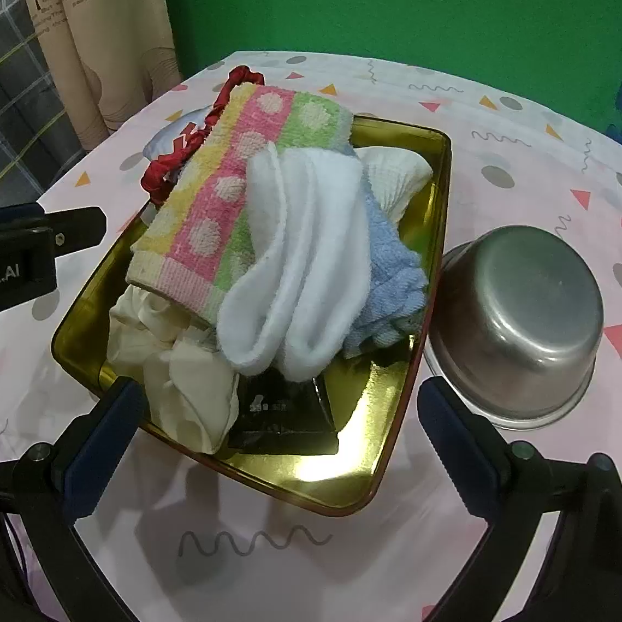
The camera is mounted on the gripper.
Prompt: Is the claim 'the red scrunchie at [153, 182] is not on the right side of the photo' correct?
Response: yes

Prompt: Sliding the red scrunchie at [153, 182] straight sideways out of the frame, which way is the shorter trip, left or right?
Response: left

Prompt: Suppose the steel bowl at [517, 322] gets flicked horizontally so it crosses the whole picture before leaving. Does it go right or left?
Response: left

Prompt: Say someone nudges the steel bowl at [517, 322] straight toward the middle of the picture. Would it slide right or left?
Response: left

